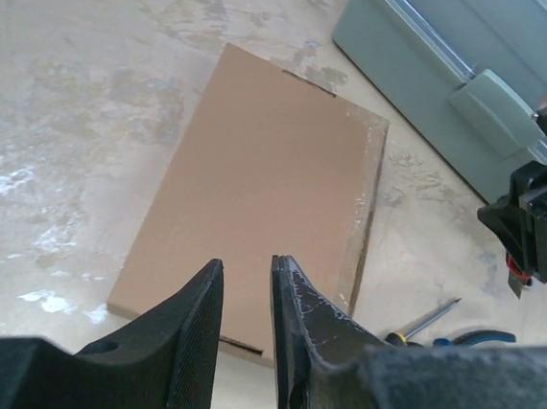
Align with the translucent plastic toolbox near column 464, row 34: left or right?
right
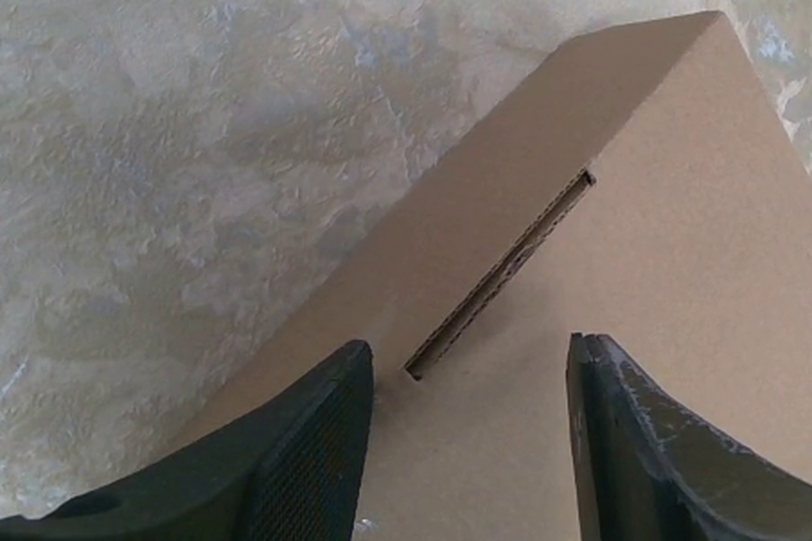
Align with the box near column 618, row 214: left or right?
right
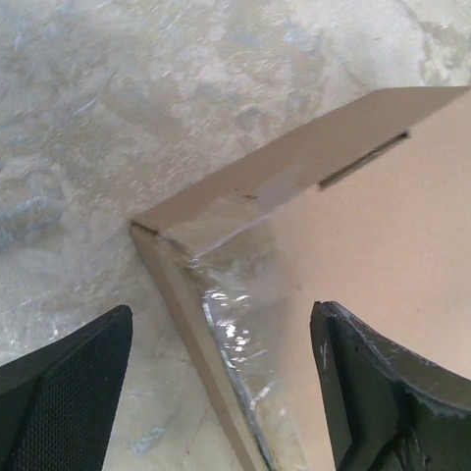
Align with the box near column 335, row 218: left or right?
right
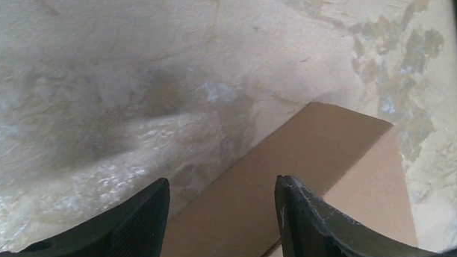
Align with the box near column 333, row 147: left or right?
right
